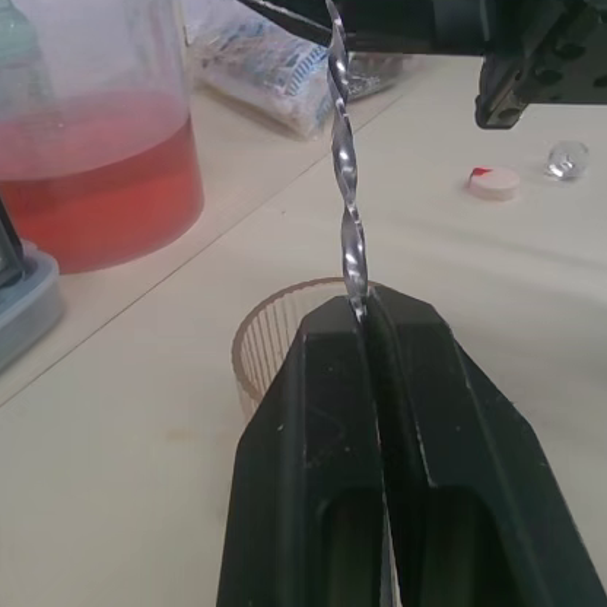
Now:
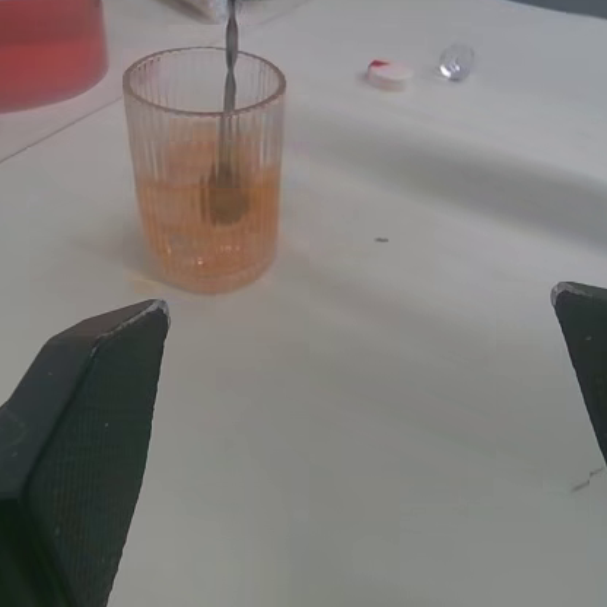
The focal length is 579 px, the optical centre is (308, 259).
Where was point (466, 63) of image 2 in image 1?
[578, 159]
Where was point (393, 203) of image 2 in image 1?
[515, 351]
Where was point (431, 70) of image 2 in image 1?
[539, 170]
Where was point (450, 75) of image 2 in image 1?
[561, 174]
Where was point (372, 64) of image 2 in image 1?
[474, 173]
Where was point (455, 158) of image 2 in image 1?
[581, 283]
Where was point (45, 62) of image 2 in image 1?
[145, 214]
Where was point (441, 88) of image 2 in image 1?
[552, 190]
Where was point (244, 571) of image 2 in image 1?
out of view
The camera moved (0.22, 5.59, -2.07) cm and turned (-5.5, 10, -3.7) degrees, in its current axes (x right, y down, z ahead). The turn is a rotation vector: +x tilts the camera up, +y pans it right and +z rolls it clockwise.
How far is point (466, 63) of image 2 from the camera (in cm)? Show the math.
In image 1: (578, 159)
Lens distortion: small
Corrected for the turn = (578, 159) rotated by (5.5, -10, 3.7) degrees = (474, 123)
Shift in y = 123 − 63 = 60 px
Pixels from centre = 123 − 259 = -136 px
Depth = (focal length × move down − pixels from centre × move ahead) ÷ shift = (579 × 5.59 − (-136) × (-2.07)) ÷ 60 = (3236.61 − 281.52) ÷ 60 = 2955.09 ÷ 60 = 49.3 cm
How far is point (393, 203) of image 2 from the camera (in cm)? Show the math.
In image 1: (515, 351)
Lens distortion: small
Corrected for the turn = (515, 351) rotated by (5.5, -10, 3.7) degrees = (401, 301)
Shift in y = 301 − 203 = 98 px
Pixels from centre = 301 − 259 = 42 px
Depth = (focal length × move down − pixels from centre × move ahead) ÷ shift = (579 × 5.59 − 42 × (-2.07)) ÷ 98 = (3236.61 − (-86.94)) ÷ 98 = 3323.55 ÷ 98 = 33.9 cm
